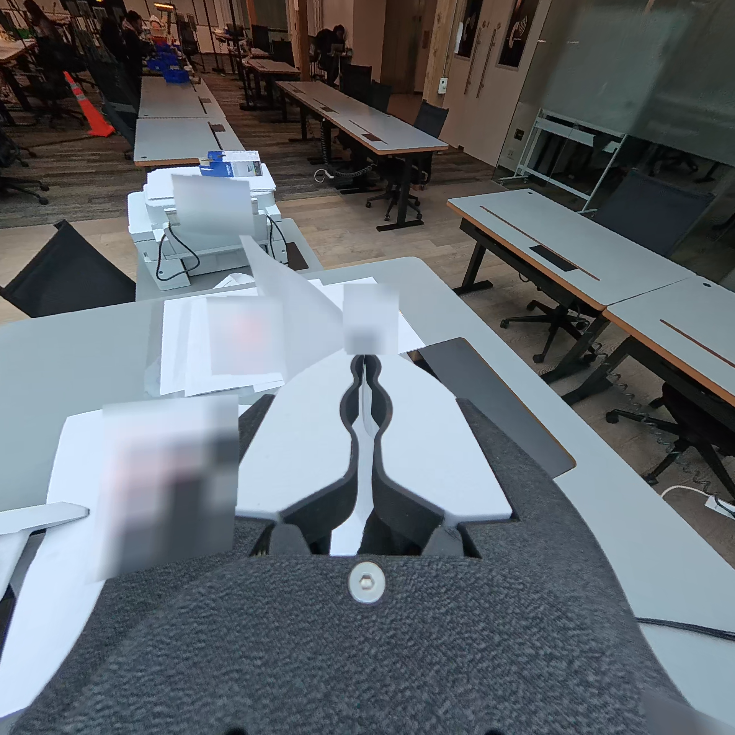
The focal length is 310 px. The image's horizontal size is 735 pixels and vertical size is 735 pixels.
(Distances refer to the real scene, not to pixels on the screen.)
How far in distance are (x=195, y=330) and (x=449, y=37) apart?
4320 mm

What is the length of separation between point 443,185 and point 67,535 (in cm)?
515.3

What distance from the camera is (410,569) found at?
0.052m

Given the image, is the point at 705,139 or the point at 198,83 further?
the point at 198,83

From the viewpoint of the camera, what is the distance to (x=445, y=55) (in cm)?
320.0

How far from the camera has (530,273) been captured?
5.582ft

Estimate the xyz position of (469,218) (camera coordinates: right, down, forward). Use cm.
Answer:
(63.5, -92.9, 192.7)

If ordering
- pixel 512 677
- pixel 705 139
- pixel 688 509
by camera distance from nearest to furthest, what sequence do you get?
pixel 512 677 → pixel 688 509 → pixel 705 139

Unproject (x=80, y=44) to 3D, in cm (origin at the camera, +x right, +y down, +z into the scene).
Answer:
(-388.8, -438.2, 418.5)

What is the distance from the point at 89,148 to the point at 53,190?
1.474 metres

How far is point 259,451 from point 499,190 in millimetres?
5422

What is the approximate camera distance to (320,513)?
6.9 centimetres

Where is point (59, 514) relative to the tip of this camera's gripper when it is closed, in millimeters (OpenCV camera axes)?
(-223, 115, 79)

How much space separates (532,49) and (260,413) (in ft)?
20.846

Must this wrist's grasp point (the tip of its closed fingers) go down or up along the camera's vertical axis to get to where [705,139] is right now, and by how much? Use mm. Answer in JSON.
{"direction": "up", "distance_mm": 2018}

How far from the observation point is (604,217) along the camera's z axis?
196.1cm

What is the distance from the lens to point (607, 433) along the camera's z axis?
183.8cm

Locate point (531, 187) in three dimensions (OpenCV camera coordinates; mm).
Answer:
(2349, -2584, 4415)

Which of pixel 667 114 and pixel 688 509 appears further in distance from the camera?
pixel 667 114

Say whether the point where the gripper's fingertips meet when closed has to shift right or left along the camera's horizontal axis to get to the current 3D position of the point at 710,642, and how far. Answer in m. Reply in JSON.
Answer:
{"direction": "right", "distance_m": 0.320}

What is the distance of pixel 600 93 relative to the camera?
3303 mm

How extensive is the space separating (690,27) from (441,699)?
4.781 meters

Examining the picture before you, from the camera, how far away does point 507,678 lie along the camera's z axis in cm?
4.1

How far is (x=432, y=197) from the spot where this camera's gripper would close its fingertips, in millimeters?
4604

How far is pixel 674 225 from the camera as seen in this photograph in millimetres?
1722

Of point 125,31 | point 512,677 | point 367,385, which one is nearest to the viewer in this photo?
point 512,677
